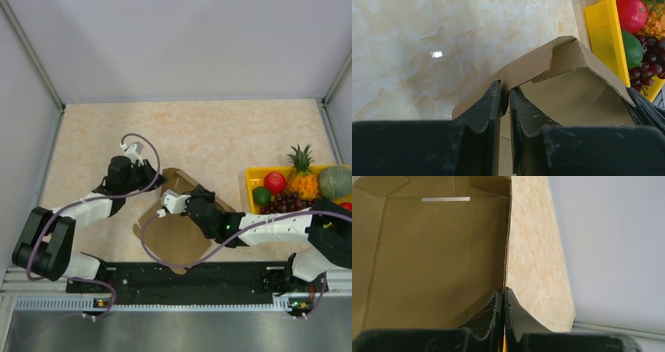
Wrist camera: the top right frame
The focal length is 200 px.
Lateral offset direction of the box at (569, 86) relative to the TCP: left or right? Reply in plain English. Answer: The box at (569, 86)? right.
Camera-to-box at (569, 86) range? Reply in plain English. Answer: Depth: 20.5cm.
